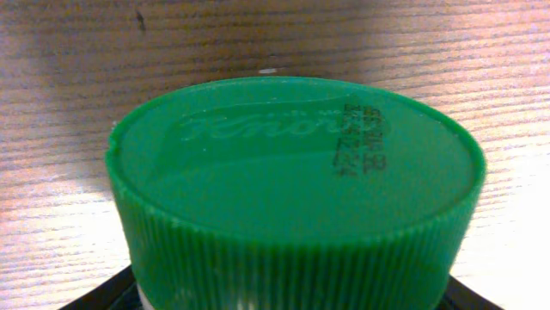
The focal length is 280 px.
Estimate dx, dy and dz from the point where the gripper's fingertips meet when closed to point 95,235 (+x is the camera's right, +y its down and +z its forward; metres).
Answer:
(-0.066, -0.004, 0.007)

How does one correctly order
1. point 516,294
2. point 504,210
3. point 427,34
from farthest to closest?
point 516,294, point 504,210, point 427,34

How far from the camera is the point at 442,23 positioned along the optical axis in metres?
0.09

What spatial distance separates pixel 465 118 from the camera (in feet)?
0.35

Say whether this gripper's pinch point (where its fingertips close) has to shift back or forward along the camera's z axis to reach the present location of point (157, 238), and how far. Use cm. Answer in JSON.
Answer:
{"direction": "back", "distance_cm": 4.0}

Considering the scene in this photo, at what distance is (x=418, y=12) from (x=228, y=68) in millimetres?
62

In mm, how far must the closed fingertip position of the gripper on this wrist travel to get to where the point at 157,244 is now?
48

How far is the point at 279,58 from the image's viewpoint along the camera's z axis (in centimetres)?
8.6

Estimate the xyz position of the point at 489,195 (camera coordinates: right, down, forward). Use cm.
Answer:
(9.6, 1.8, 12.5)

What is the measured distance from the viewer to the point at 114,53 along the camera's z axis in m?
0.08

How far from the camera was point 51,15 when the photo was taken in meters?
0.07

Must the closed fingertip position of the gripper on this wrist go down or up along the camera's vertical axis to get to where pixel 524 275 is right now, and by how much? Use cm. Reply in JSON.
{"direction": "down", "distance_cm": 3.4}

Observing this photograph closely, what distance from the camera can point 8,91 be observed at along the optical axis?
7.8 centimetres

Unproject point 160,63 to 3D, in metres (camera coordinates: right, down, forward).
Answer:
(-0.034, -0.027, 0.081)

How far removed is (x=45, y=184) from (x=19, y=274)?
0.04 metres

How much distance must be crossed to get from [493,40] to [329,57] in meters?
0.06

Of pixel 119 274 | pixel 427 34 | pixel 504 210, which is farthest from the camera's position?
pixel 504 210

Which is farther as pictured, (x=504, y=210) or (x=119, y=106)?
(x=504, y=210)

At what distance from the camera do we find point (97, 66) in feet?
0.26

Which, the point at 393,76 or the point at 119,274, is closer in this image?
the point at 119,274

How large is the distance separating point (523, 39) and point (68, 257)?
0.18 meters

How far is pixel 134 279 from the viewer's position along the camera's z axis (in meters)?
0.07

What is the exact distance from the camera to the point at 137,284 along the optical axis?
6.5 centimetres

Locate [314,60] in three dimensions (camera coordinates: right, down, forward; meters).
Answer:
(0.012, -0.030, 0.088)

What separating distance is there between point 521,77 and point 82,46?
0.480 feet

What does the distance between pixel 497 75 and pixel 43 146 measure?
15.6 cm
